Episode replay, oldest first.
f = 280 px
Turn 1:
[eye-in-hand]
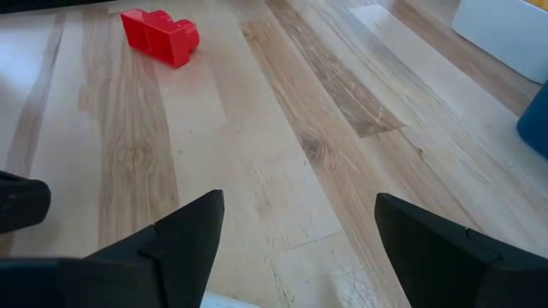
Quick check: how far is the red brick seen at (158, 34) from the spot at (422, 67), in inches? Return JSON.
{"value_in": 9.4}
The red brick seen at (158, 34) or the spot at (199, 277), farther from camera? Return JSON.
{"value": "red brick seen at (158, 34)"}
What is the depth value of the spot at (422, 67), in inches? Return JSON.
{"value_in": 10.2}
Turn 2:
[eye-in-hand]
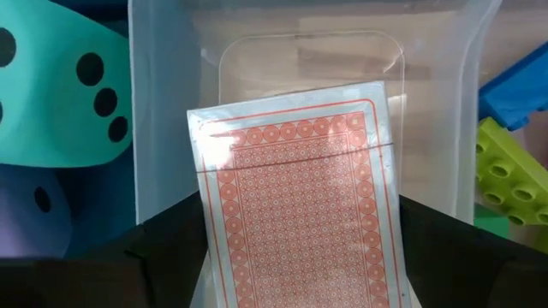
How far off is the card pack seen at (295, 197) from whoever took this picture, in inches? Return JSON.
{"value_in": 3.7}
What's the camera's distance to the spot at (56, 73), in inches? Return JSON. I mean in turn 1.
{"value_in": 9.6}
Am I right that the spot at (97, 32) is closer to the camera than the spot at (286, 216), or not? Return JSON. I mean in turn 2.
{"value": false}
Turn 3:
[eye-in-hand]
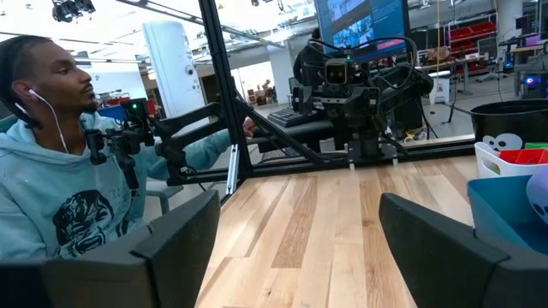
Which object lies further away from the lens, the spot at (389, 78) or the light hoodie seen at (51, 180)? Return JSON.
{"value": "spot at (389, 78)"}
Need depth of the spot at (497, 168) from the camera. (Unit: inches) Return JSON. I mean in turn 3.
{"value_in": 17.4}
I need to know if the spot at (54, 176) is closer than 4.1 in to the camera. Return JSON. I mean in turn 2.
{"value": false}
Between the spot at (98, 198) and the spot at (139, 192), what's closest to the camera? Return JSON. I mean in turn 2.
{"value": "spot at (139, 192)"}
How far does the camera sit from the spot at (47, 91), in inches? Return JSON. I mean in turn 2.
{"value_in": 5.0}
